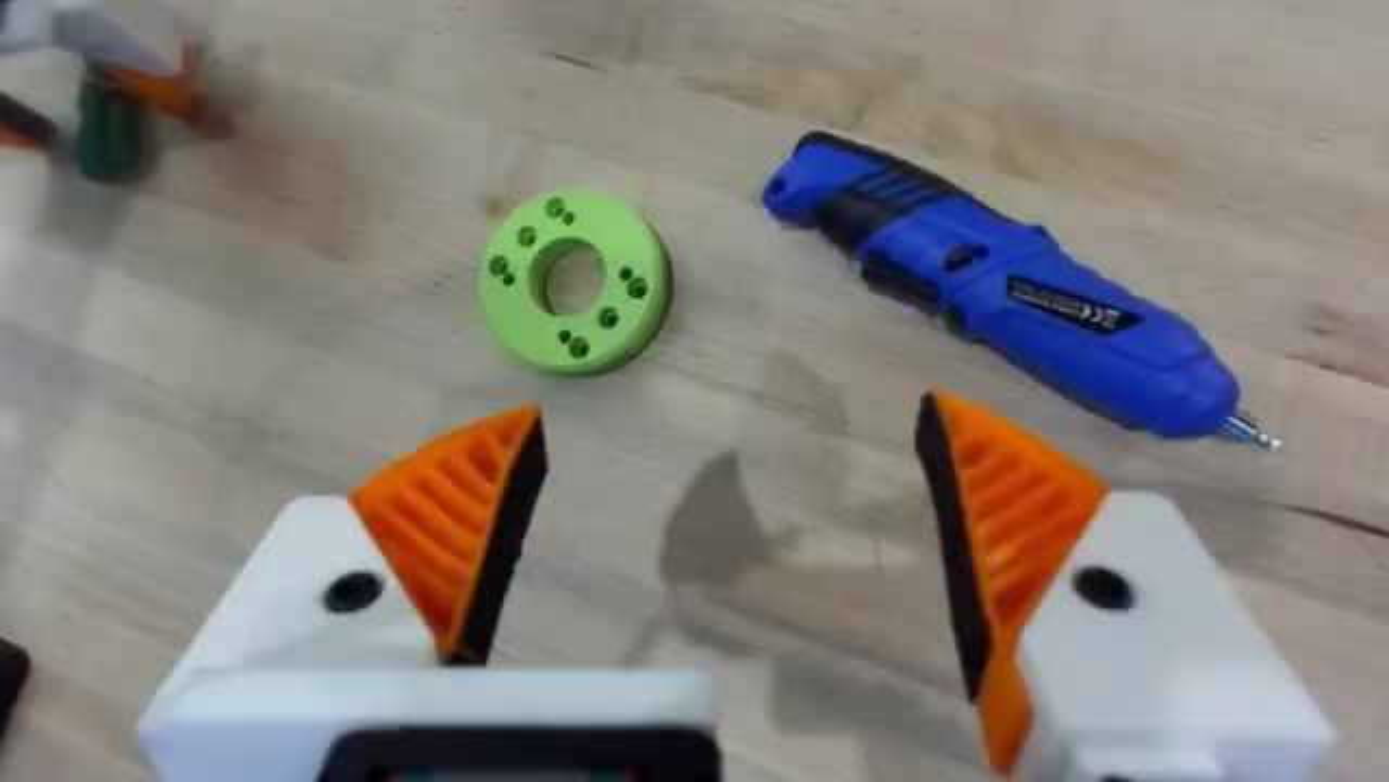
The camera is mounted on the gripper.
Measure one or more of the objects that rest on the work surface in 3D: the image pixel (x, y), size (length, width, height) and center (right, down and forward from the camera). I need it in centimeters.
- blue electric screwdriver: [997, 281], [22.6, 4.9, 4.9], [13.4, -3.7, 33.0] cm
- green round disc: [630, 309], [9.0, 8.4, 2.0], [-5.5, -5.0, 38.0] cm

